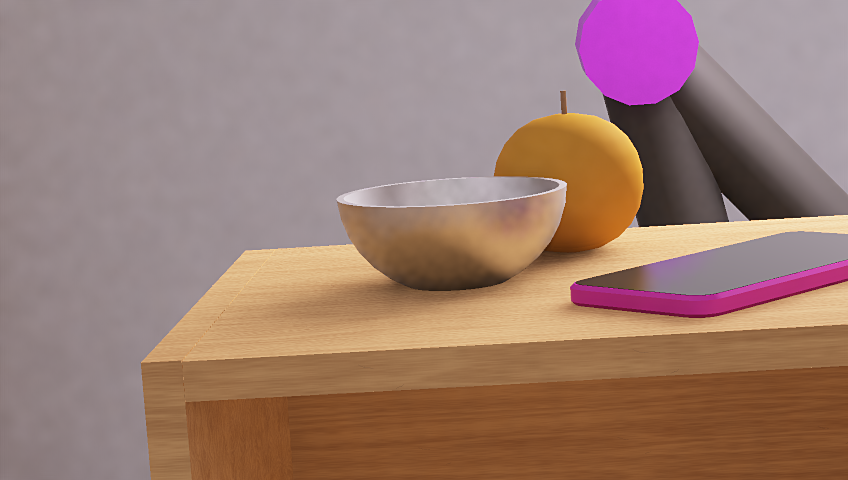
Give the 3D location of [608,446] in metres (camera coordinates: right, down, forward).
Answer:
(0.088, 0.099, 0.980)

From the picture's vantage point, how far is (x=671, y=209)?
140.1 cm

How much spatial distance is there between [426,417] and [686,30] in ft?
1.573

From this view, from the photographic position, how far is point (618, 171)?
2.882 ft

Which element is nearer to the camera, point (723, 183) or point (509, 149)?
point (509, 149)

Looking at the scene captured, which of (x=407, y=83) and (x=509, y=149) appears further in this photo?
(x=407, y=83)

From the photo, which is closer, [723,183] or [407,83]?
[723,183]

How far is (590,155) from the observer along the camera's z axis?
2.868ft

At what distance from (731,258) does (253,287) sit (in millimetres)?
203

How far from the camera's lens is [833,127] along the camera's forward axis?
342.3 centimetres

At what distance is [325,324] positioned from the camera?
769 mm

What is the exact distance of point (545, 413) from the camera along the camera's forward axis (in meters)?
0.980

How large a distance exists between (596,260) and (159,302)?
132.12 inches

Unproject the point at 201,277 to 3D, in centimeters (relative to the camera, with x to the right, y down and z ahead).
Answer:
(-44.5, 7.5, 411.3)

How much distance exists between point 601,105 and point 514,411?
267.7 cm

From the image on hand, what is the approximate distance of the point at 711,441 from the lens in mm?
977

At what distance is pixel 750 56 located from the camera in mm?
3475
